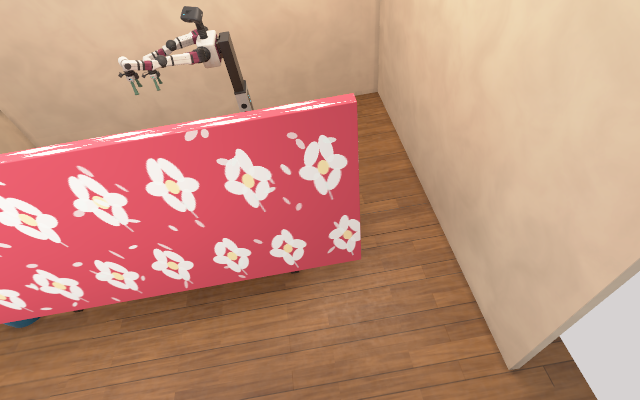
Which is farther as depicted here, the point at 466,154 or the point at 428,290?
the point at 428,290

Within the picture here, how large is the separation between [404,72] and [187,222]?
2.506 metres

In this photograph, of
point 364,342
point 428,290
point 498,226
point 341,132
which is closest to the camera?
point 341,132

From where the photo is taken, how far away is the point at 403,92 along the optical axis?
329.9cm

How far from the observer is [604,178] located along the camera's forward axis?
120.2 cm

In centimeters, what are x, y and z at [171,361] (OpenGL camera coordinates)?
(-105.9, -115.2, -242.0)

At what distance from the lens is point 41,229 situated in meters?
1.425

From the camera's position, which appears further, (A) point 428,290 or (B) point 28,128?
(B) point 28,128

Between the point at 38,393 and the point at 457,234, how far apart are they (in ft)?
10.565

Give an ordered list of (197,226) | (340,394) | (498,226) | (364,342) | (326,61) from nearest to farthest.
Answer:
(197,226) → (498,226) → (340,394) → (364,342) → (326,61)

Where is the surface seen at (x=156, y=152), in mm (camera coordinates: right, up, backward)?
(-586, 170, -1216)

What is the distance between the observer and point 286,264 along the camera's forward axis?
1901mm

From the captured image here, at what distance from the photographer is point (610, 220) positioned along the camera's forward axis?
1208 millimetres

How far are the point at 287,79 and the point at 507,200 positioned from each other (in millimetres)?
2989

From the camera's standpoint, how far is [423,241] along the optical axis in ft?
9.322

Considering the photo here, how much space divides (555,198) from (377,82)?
10.351 ft

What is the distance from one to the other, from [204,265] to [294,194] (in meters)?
0.697

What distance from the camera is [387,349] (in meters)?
2.319

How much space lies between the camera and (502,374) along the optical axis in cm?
215.0

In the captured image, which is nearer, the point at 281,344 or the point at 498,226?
the point at 498,226

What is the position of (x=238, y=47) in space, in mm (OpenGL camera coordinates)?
(-887, 1659, -3691)

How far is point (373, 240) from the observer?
2.900 meters

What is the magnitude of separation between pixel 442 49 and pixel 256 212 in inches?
67.94
